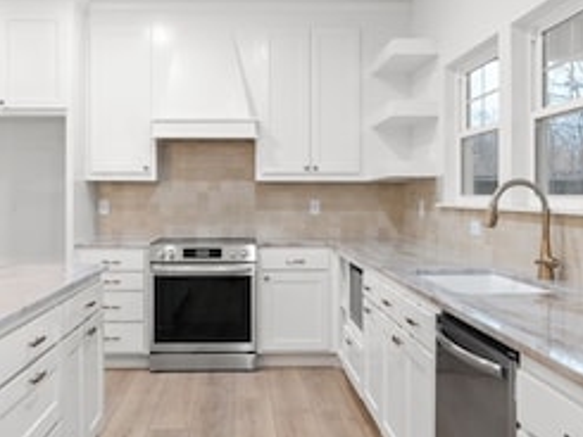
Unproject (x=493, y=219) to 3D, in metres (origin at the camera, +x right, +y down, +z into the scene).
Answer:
(0.80, 0.00, 2.50)

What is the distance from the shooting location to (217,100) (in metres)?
4.45

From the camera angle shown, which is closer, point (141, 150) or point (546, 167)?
point (546, 167)

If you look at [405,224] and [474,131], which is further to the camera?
[405,224]

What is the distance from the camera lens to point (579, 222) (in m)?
2.32

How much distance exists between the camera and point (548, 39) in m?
2.81

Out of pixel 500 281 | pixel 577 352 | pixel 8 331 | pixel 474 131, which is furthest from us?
pixel 474 131

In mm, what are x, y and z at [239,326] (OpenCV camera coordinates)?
(-376, 735, 4270)

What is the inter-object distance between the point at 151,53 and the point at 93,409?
2.68 metres

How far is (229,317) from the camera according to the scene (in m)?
4.26

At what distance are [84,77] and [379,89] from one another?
2.19 m

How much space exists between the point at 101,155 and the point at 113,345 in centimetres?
138

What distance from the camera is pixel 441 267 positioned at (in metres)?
3.01

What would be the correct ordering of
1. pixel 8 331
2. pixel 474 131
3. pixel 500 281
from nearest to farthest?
pixel 8 331 < pixel 500 281 < pixel 474 131

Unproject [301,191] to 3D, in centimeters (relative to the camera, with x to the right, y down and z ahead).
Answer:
(6, -23, 487)

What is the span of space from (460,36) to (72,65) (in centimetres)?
259

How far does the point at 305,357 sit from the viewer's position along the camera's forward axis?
14.6 feet

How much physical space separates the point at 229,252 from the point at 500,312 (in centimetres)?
266

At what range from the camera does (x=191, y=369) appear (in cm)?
428

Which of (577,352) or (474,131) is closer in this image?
(577,352)

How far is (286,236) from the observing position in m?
4.89

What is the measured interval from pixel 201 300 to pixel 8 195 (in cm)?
183

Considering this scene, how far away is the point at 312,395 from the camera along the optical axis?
12.6 feet
